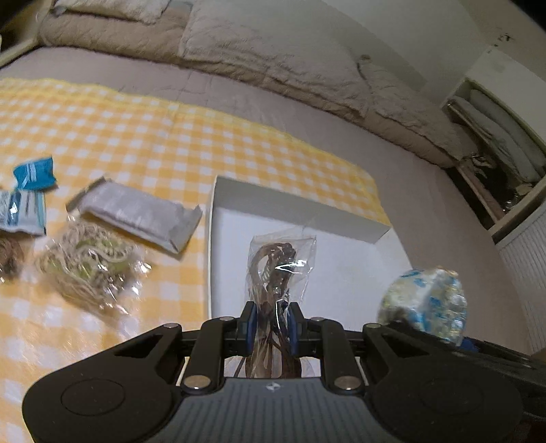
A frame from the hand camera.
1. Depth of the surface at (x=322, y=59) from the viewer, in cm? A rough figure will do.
71 cm.
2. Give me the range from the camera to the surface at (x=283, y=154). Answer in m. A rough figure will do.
Maybe 0.48 m.
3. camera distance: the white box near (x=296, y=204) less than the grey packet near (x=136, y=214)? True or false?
false
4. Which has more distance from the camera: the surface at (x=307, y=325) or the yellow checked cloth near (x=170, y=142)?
The yellow checked cloth near (x=170, y=142) is the more distant one.
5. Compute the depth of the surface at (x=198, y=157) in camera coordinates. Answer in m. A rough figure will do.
Roughly 0.37 m.
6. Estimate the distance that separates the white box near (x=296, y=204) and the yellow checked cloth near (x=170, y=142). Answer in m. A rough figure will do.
Straight line: 0.23 m.
